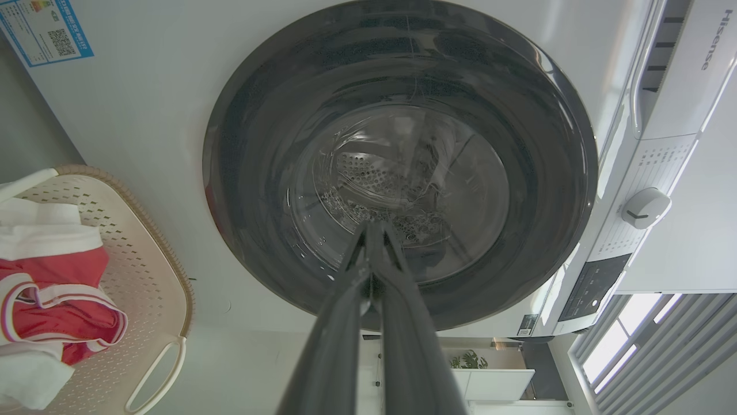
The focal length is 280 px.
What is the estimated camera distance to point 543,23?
0.854 feet

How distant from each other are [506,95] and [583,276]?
34.2cm

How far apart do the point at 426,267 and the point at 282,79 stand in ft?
1.154

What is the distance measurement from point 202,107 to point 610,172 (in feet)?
1.661

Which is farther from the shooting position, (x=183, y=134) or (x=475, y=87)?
(x=183, y=134)

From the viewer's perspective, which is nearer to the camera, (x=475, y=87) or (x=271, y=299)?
(x=475, y=87)

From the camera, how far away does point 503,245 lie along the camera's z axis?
401mm

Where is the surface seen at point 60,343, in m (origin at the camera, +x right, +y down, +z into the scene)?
(-0.378, 0.151, 0.321)

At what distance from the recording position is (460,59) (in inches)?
10.64

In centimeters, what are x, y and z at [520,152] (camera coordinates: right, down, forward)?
(17.4, -7.8, 32.2)

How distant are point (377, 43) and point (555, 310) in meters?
0.520

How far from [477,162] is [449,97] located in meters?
0.098

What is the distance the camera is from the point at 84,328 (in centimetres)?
34.8

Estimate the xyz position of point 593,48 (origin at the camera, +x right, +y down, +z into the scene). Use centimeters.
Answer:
(22.2, -16.9, 26.7)

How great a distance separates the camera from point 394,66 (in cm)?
28.7

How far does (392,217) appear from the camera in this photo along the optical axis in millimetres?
460

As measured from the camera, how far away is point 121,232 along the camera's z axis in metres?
0.386

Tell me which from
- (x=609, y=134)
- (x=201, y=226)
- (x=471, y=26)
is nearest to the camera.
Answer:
(x=471, y=26)

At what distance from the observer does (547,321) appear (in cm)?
51.9

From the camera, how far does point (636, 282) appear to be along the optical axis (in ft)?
1.556

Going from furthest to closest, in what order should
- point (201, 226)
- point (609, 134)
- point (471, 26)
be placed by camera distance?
point (201, 226) > point (609, 134) > point (471, 26)

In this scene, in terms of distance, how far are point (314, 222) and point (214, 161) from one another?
0.165 metres
